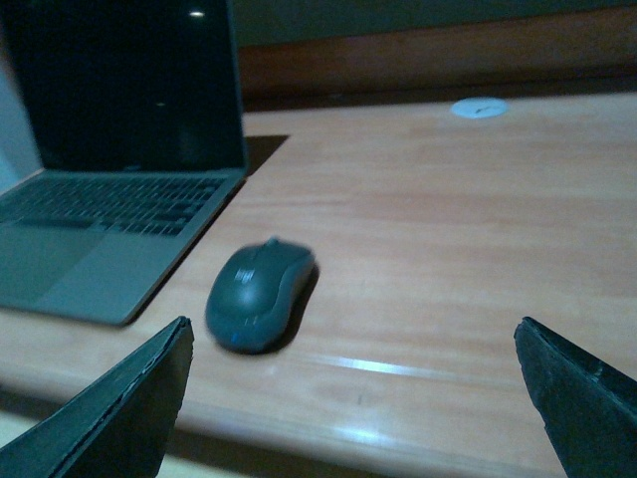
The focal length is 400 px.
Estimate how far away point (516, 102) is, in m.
0.510
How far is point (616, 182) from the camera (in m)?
0.340
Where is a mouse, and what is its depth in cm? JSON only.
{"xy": [255, 291], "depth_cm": 23.3}
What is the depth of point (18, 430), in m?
0.244
